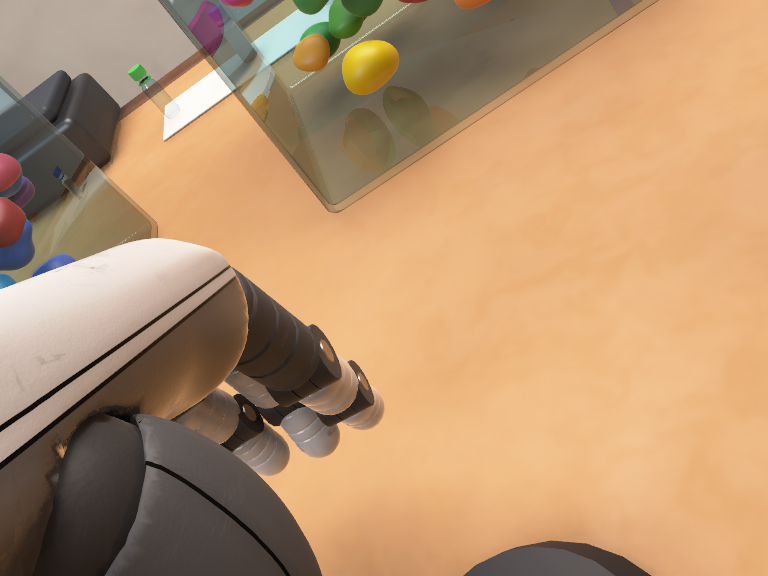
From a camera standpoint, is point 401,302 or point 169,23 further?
point 169,23

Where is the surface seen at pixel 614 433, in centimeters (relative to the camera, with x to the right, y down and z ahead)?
(10.1, 6.4, 28.0)

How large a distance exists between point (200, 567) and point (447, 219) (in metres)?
0.356

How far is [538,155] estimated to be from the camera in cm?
42.6

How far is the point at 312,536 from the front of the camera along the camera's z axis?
327 mm

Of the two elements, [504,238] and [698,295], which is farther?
[504,238]

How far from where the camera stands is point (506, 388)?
0.323 m

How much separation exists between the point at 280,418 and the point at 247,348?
0.094 meters

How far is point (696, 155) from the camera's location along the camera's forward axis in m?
0.356

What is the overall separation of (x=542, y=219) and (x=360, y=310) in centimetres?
12.9

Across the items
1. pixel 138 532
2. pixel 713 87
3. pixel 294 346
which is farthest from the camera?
pixel 713 87

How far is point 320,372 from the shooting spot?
22.0cm

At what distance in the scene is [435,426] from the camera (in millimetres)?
331

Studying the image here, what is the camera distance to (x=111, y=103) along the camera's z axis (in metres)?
1.004

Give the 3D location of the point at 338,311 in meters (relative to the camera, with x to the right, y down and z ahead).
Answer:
(-0.031, 0.016, 0.431)

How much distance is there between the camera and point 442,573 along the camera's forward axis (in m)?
0.280

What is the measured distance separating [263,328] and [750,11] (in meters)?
0.396

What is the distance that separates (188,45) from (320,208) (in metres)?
2.226

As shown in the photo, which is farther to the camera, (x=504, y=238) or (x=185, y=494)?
(x=504, y=238)

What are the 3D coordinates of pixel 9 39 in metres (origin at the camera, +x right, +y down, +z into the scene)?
(-1.345, -0.893, 2.297)

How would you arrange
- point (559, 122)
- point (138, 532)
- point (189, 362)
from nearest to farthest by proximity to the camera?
point (138, 532)
point (189, 362)
point (559, 122)

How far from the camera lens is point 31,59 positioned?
2.353m

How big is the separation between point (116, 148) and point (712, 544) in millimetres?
907
